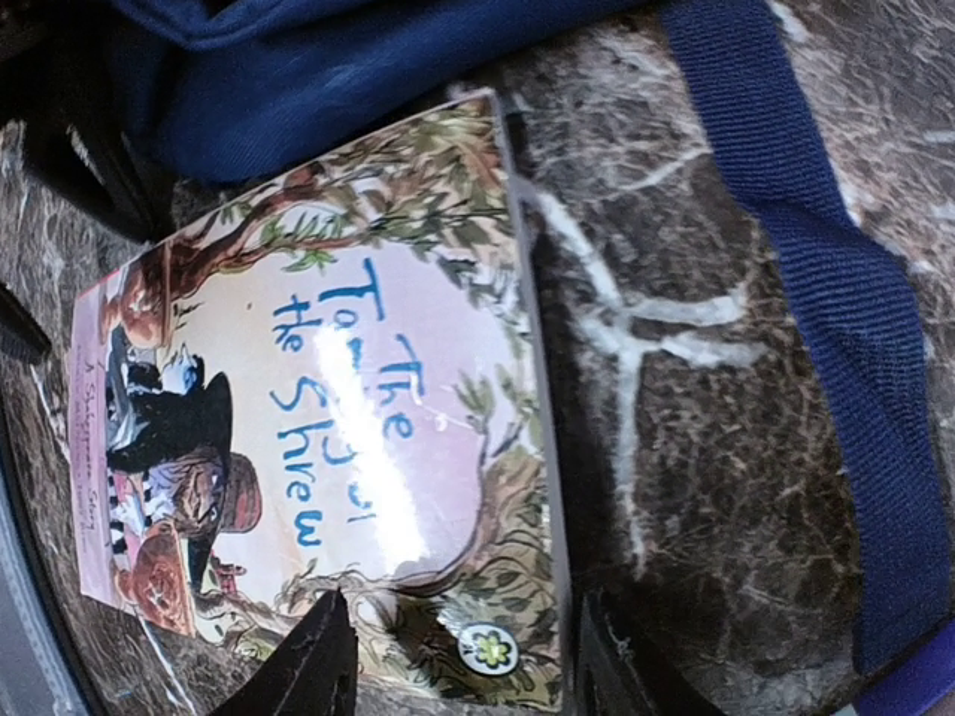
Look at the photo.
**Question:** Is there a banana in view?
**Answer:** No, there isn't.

**Question:** Looking down from my wrist, is the blue strap at pixel 806,285 off to my left?
**Answer:** no

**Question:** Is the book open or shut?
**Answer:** The book is shut.

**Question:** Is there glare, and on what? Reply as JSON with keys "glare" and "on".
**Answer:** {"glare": true, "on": "book cover"}

